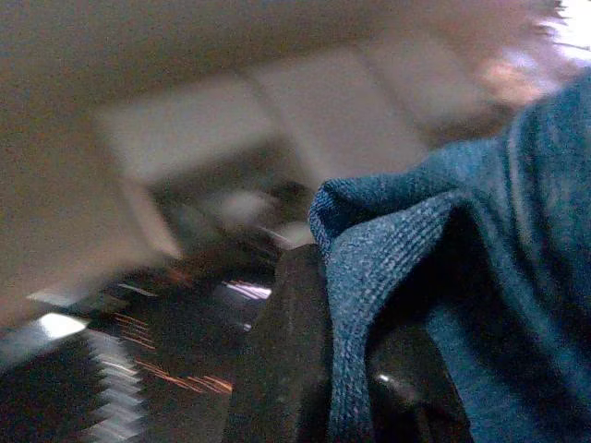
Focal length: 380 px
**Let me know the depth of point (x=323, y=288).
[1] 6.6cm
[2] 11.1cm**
1

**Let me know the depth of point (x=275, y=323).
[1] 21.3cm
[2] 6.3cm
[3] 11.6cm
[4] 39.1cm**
2

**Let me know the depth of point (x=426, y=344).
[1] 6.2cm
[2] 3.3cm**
1

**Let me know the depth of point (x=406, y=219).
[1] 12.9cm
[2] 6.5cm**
2

